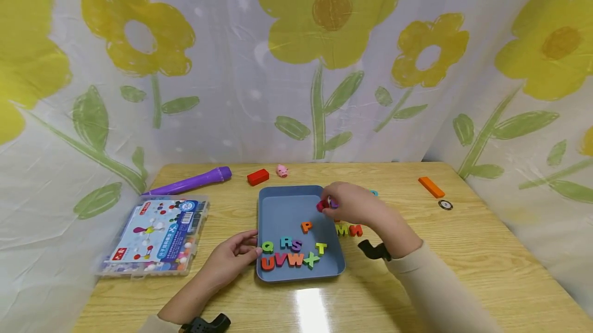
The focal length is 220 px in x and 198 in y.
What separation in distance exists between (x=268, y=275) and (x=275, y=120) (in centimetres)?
42.1

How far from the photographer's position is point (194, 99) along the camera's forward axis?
1.802ft

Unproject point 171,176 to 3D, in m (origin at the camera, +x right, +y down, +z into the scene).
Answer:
(-0.408, 0.032, 0.692)

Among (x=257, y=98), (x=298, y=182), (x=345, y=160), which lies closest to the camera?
(x=257, y=98)

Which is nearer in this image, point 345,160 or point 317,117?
point 317,117

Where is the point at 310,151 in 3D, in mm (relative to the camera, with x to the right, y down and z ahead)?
(24, -55, 738)

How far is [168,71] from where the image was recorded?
483 millimetres

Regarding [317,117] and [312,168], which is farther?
[312,168]

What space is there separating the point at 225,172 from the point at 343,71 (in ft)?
1.467

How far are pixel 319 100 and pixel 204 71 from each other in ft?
0.909

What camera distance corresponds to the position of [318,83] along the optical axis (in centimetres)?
54.0

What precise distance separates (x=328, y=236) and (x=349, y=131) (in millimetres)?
355

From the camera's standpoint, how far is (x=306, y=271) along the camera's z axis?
0.494 meters

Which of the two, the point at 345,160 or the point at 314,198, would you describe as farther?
the point at 345,160

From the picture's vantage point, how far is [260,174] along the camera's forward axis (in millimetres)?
684

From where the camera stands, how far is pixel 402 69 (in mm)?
565

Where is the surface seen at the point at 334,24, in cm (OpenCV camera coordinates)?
(6.1, -31.5, 44.7)

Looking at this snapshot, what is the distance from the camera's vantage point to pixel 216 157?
71.7 cm

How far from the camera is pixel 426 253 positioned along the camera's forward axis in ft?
1.220

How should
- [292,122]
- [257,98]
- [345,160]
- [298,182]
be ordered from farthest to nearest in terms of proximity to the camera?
[345,160]
[298,182]
[292,122]
[257,98]

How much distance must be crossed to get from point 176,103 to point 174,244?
36.4 centimetres

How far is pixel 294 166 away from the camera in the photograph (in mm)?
769

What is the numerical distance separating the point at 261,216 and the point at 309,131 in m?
0.300
